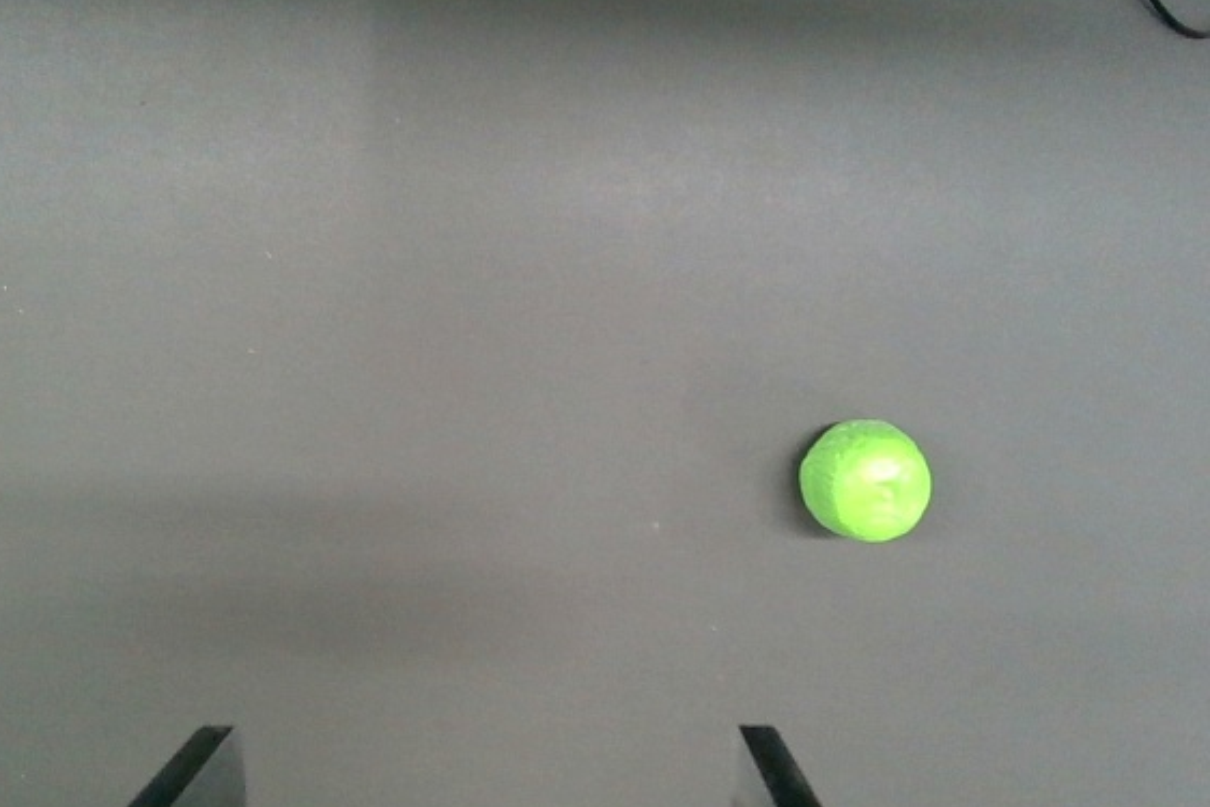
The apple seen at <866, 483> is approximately 7.6 cm in width.
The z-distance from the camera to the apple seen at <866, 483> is 48.6 cm.
